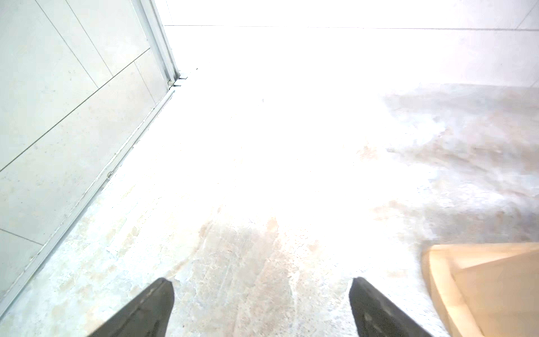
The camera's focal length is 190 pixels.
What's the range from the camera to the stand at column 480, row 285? 135 mm
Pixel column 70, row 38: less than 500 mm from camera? Yes
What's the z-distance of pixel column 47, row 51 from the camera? 215 mm
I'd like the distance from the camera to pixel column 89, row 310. 159 mm
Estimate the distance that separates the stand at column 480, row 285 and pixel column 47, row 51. 459 mm
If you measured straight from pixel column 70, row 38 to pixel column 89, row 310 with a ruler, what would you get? 292 mm
